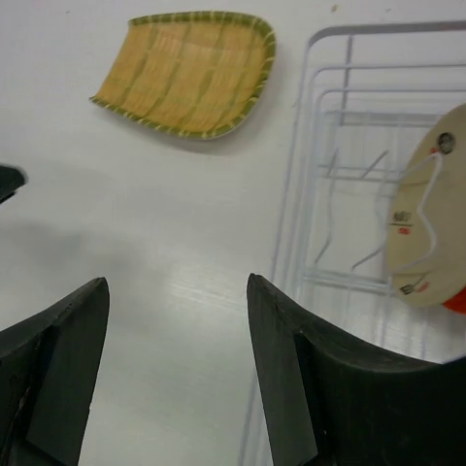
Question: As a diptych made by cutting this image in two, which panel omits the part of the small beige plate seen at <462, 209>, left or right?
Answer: Left

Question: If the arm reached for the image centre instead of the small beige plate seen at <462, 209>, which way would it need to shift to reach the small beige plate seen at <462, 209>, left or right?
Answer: Right

